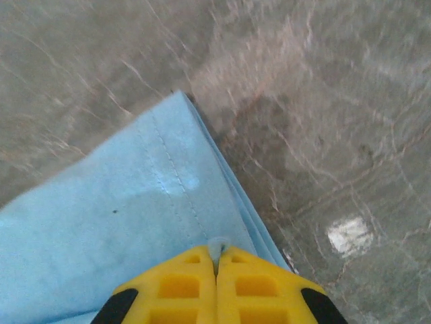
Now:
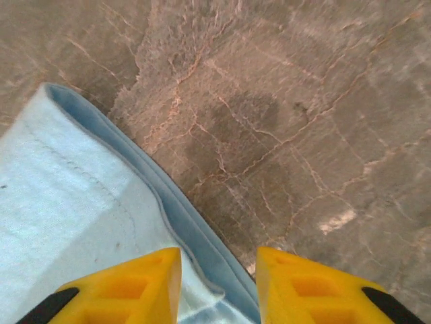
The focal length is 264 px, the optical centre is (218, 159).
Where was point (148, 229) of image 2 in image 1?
hidden
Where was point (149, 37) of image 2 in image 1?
[209, 64]
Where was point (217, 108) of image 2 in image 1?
[275, 144]
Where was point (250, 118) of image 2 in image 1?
[310, 157]
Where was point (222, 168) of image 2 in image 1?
[275, 206]
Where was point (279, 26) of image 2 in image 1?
[351, 63]
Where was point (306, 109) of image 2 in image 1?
[372, 152]
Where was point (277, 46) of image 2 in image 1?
[347, 84]
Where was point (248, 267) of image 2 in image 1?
hidden
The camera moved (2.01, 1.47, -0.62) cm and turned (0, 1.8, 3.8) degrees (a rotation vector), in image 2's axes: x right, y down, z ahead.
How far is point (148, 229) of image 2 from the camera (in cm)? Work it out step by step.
Match in image 1: hidden, so can't triangulate
Depth ≈ 12.1 cm
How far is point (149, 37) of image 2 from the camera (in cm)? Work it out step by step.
Match in image 1: (209, 64)
Lens distortion: small
Corrected for the turn = (209, 64) rotated by (0, -1.8, -3.8) degrees = (194, 65)
Shift in x = 194 − 149 = 45 px
Pixels from centre = 194 − 218 = -24 px
Depth = (focal length × move right − pixels from centre × move ahead) / shift = (264 × 2.01 − (-24) × (-0.62)) / 45 = (530.64 − 14.88) / 45 = 515.76 / 45 = 11.5 cm
